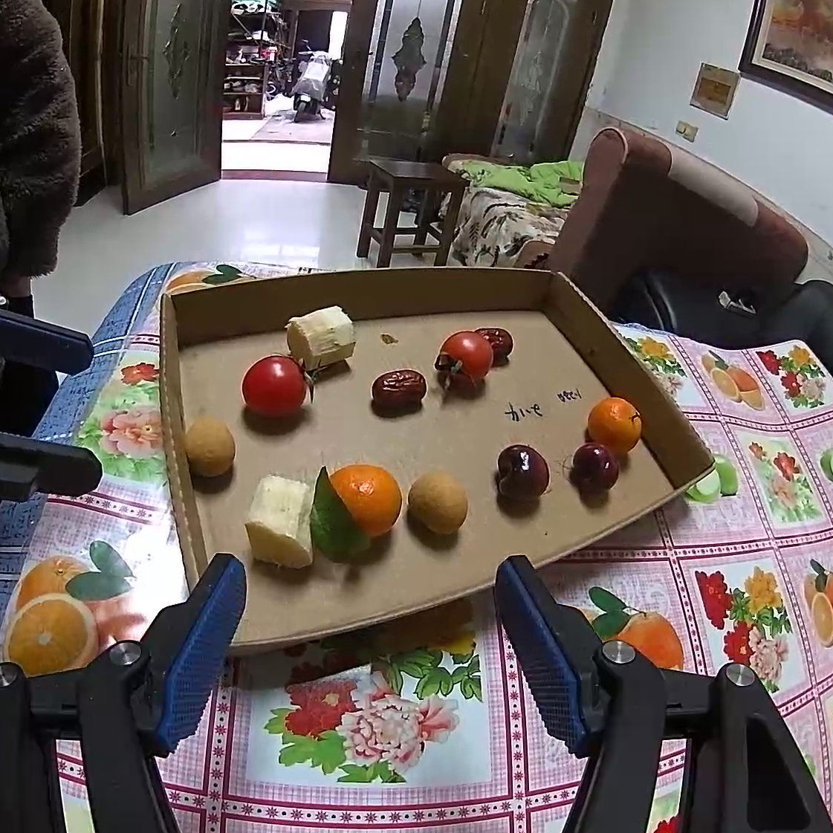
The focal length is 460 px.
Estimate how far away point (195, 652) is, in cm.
7.7
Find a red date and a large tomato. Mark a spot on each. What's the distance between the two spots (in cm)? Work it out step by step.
Red date: at (399, 389), depth ≈ 24.7 cm
Large tomato: at (275, 382), depth ≈ 22.3 cm
Offset in the image plane ≈ 6.3 cm
Depth offset = 24.7 − 22.3 = 2.4 cm
Distance = √(offset in the image plane² + depth offset²) = √(6.3² + 2.4²) = 6.7 cm
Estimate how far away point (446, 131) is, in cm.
250.3
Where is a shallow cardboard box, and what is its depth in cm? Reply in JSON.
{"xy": [568, 358], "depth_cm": 31.9}
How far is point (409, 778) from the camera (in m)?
0.143
